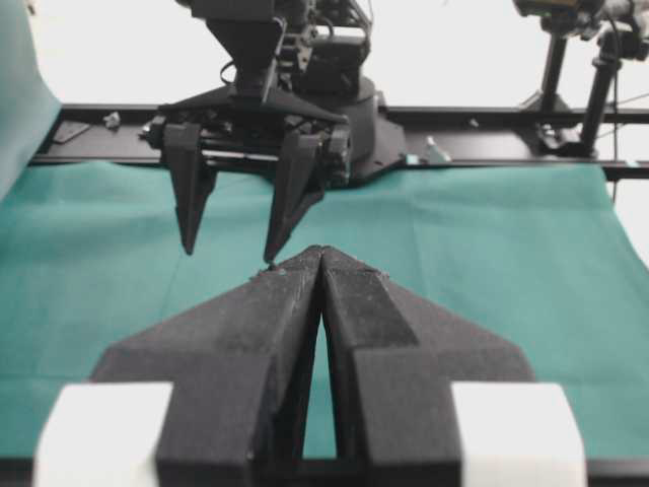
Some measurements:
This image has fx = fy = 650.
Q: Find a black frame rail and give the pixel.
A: x=487, y=141
